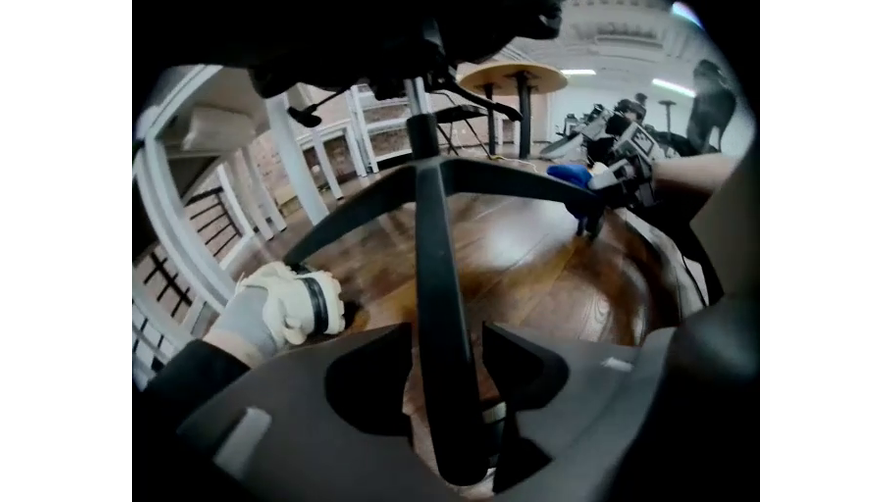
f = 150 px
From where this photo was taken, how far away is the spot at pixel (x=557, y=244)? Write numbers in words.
twenty-six centimetres
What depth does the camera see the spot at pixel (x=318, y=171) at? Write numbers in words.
one hundred sixty-six centimetres
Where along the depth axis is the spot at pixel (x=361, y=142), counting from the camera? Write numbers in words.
one hundred seventy centimetres
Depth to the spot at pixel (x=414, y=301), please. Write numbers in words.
twenty-two centimetres
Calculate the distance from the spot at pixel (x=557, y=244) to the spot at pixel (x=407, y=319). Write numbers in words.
thirty-one centimetres
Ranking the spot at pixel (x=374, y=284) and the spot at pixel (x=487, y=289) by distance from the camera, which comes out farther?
the spot at pixel (x=374, y=284)
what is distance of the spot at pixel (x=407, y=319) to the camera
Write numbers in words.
nineteen centimetres
